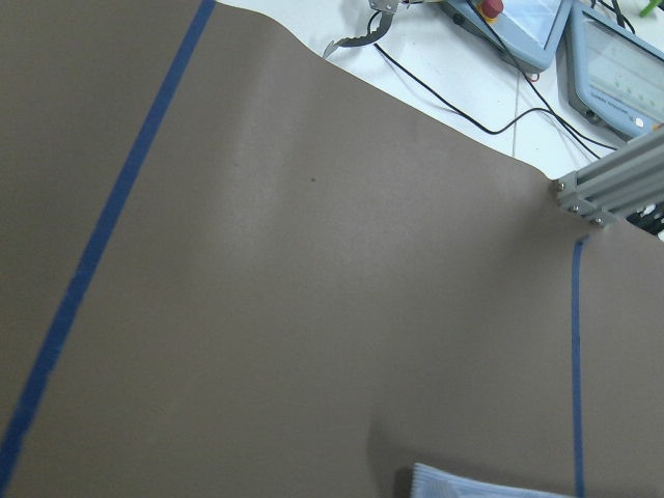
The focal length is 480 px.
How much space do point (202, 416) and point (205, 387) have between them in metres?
0.017

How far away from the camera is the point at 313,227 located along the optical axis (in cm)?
36.0

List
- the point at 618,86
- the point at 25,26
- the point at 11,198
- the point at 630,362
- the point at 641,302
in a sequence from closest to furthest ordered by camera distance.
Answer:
the point at 11,198, the point at 25,26, the point at 630,362, the point at 641,302, the point at 618,86

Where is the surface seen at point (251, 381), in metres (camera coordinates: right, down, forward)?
(-0.051, 0.082, 0.305)

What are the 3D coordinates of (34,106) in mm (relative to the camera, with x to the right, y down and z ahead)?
(-186, -91, 301)

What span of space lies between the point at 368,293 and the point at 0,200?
0.794 ft

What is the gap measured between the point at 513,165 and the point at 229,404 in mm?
349

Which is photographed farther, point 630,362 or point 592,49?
point 592,49

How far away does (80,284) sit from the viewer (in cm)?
28.1

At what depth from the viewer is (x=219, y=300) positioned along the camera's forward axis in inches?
12.30

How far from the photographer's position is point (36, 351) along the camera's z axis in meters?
0.261

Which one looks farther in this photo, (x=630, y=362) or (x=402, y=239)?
(x=630, y=362)

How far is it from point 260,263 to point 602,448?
0.330 meters

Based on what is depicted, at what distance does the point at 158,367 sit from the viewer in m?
0.284

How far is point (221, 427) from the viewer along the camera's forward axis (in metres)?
0.288

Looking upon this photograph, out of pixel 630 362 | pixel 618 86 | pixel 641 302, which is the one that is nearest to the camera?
pixel 630 362

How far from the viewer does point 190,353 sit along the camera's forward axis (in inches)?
11.58

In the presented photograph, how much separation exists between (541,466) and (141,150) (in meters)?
0.377

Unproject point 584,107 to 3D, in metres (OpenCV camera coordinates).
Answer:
(0.382, -0.219, 0.729)

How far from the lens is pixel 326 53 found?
21.78 inches

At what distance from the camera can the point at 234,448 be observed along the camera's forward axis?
0.288m

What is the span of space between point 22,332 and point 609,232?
0.526m

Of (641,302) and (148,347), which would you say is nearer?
(148,347)
